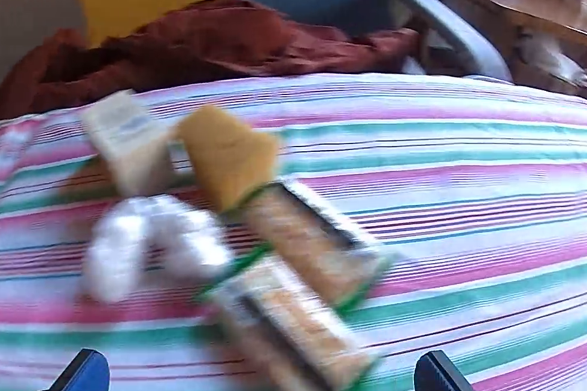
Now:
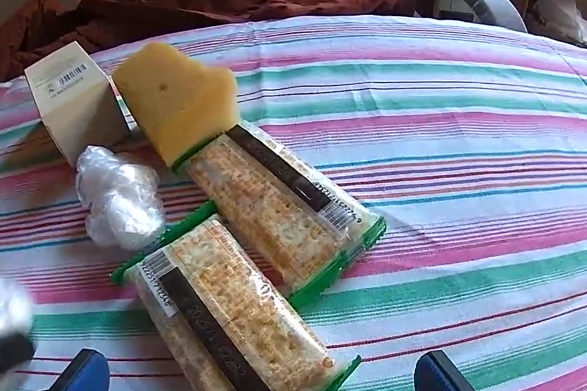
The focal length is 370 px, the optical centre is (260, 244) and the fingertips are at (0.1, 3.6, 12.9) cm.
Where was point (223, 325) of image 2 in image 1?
[289, 332]
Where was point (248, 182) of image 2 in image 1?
[294, 227]
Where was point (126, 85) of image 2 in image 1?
[189, 141]
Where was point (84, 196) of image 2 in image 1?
[156, 236]
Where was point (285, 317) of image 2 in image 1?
[332, 326]
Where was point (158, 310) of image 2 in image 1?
[233, 324]
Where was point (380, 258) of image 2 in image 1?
[392, 283]
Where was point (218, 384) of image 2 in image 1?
[286, 374]
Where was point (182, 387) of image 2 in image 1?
[254, 380]
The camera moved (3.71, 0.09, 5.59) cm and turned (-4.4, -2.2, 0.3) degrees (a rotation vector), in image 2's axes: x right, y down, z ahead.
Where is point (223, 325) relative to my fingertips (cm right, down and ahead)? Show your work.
Same point in image 1: (289, 332)
Lens distortion: small
With the camera's turn undone = (289, 332) rotated by (4.4, 2.2, -0.3) degrees = (303, 303)
Disparity in x = 303 − 223 = 80 px
Pixels from centre = 303 − 260 = 43 px
Depth = (focal length × move right − pixels from centre × move ahead) ÷ disparity = (370 × 3.71 − 43 × 5.59) ÷ 80 = (1372.7 − 240.37) ÷ 80 = 1132.33 ÷ 80 = 14.2 cm
Right of the camera = (x − centre x) × depth ÷ focal length = (223 − 260) × 14.2 ÷ 370 = -1.4 cm
Down from the camera = (y − centre y) × depth ÷ focal length = (325 − 244) × 14.2 ÷ 370 = 3.1 cm
Offset = (right, down, depth) − fingertips = (-1.4, 3.1, 14.2) − (0.1, 3.6, 12.9) = (-1.5, -0.5, 1.3) cm
Would the fingertips close on that exact spot? maybe
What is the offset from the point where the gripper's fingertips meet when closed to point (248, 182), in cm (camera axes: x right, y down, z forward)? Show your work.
Same point in image 1: (294, 227)
Lens distortion: small
With the camera's turn undone = (294, 227) rotated by (4.4, 2.2, -0.3) degrees = (308, 198)
Disparity in x = 308 − 248 = 60 px
Pixels from centre = 308 − 260 = 48 px
Depth = (focal length × move right − pixels from centre × move ahead) ÷ disparity = (370 × 3.71 − 48 × 5.59) ÷ 60 = (1372.7 − 268.32) ÷ 60 = 1104.38 ÷ 60 = 18.4 cm
Right of the camera = (x − centre x) × depth ÷ focal length = (248 − 260) × 18.4 ÷ 370 = -0.6 cm
Down from the camera = (y − centre y) × depth ÷ focal length = (182 − 244) × 18.4 ÷ 370 = -3.1 cm
Offset = (right, down, depth) − fingertips = (-0.6, -3.1, 18.4) − (0.1, 3.6, 12.9) = (-0.7, -6.7, 5.5) cm
Would the fingertips close on that exact spot? no
